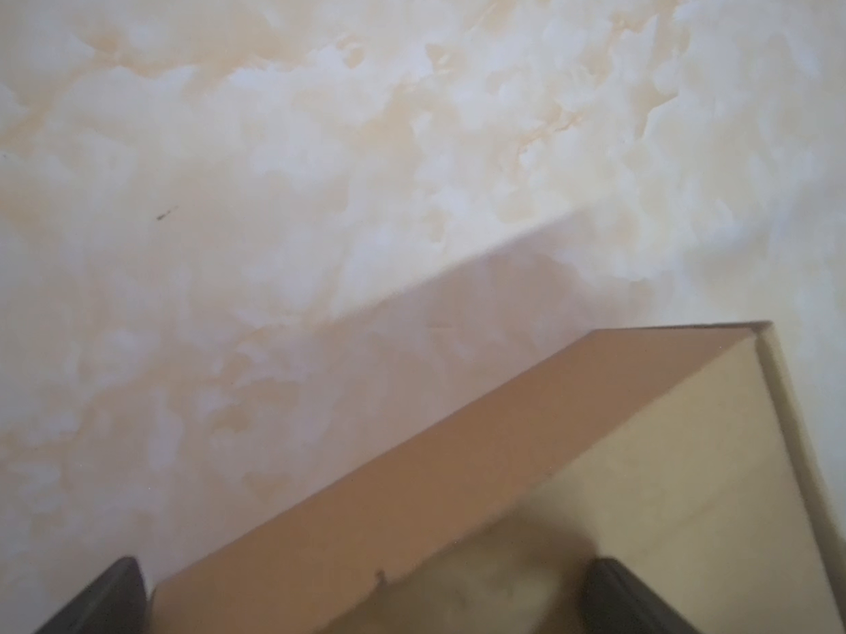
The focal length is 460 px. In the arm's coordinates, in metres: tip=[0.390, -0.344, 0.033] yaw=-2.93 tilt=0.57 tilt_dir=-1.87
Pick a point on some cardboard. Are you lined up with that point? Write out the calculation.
Cardboard: pixel (388, 612)
Spot straight below the gripper: (356, 588)
Error right in the image ≈ 0.001 m
Error up in the image ≈ 0.004 m
Image right, in the arm's axes = (cos(yaw), sin(yaw)) = (cos(-2.93), sin(-2.93)) = (-0.978, -0.210)
Image up, in the arm's axes = (-sin(yaw), cos(yaw)) = (0.210, -0.978)
Move = error right · image right + error up · image up = 0.001 · (-0.978, -0.210) + 0.004 · (0.210, -0.978) = (0.000, -0.004) m
New position = tip + move = (0.390, -0.344) + (0.000, -0.004) = (0.390, -0.348) m
Length of the move = √(0.000² + (-0.004)²) = 0.004 m
Lined up (within 0.02 m)? 0.004 < 0.02, so yes
